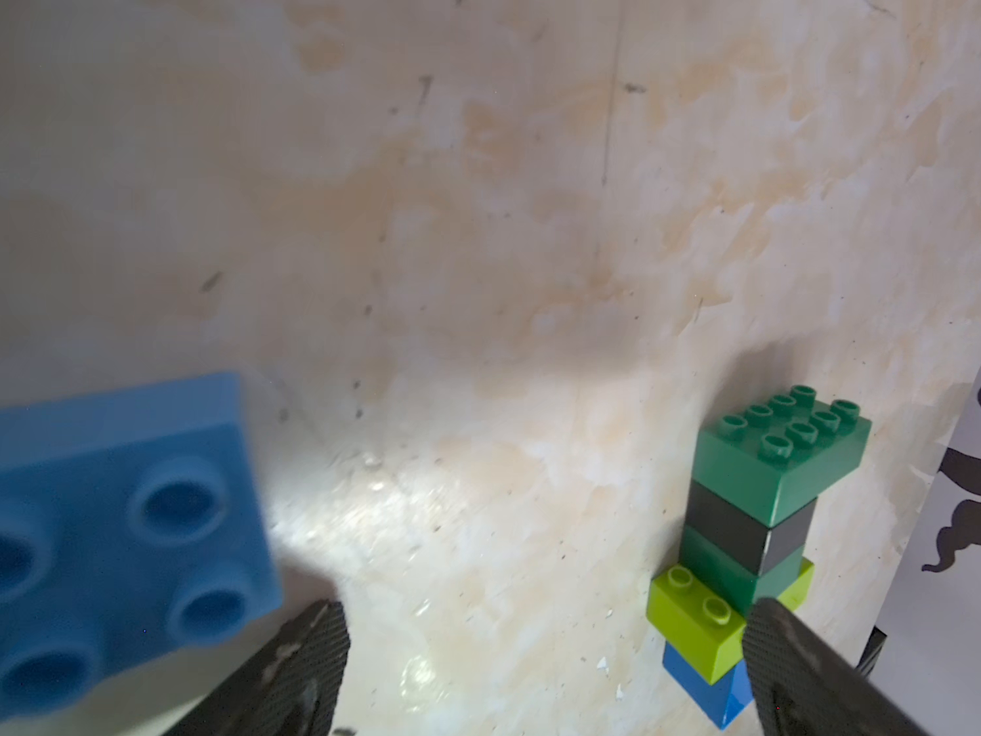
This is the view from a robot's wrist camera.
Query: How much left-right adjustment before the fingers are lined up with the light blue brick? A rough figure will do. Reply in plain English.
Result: The lateral offset of the light blue brick from the gripper fingertips is 56 millimetres to the left.
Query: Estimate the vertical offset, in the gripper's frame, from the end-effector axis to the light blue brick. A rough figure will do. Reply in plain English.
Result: The TCP, moving up or down in the tool frame to center on the light blue brick, needs to go 47 millimetres up.
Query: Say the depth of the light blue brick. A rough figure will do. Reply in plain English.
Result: Along the camera's viewing axis, the light blue brick is 53 millimetres out.
